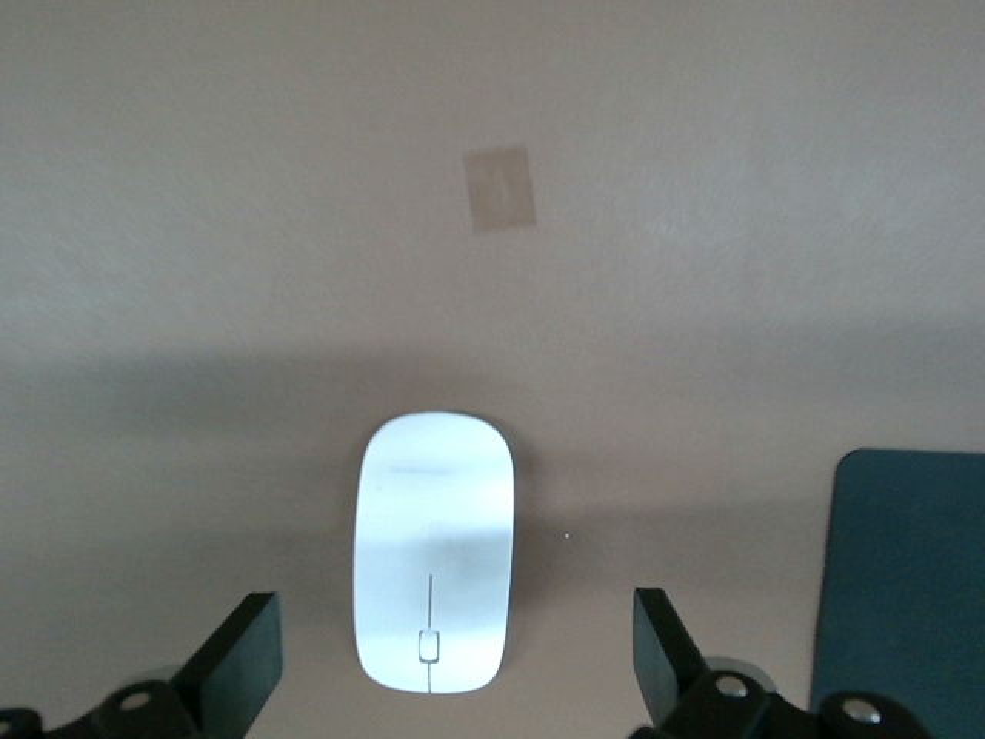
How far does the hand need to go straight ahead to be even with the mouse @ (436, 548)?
59 millimetres from the fingertips.
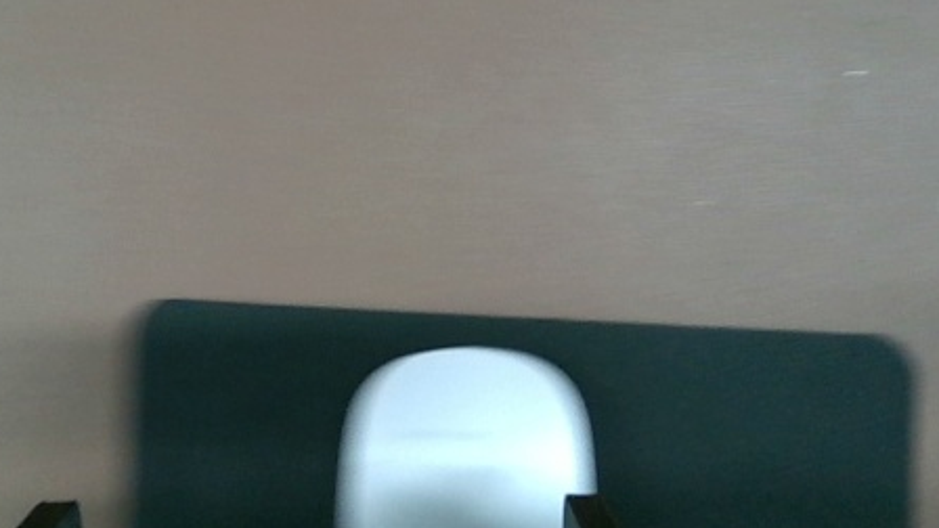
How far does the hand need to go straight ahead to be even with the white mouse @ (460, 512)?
35 millimetres from the fingertips.
